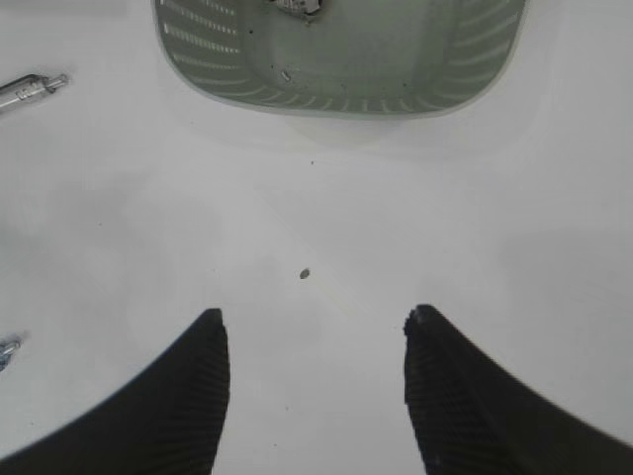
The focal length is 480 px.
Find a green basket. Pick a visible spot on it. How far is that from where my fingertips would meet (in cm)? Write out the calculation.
Where the fingertips would meet: pixel (313, 320), depth ≈ 12.1 cm
Green basket: pixel (336, 59), depth ≈ 28.7 cm
Forward = object depth − fingertip depth = 28.7 − 12.1 = 16.6 cm
Right of the fingertips ≈ 1.2 cm
Down from the fingertips ≈ -12.0 cm
Total distance = √(forward² + right² + down²) = √(16.6² + 1.2² + (-12.0)²) = 20.5 cm
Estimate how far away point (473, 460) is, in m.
0.076
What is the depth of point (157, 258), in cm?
31.8
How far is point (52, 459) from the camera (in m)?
0.062
